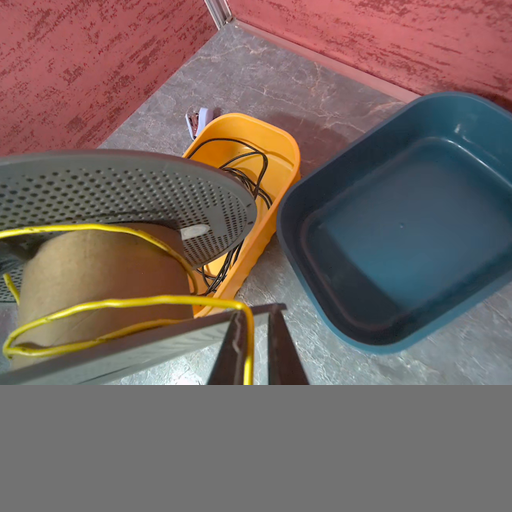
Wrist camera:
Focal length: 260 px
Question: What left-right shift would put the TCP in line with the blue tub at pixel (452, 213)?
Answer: 21.6 cm to the right

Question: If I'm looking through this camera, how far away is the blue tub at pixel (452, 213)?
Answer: 28.3 cm

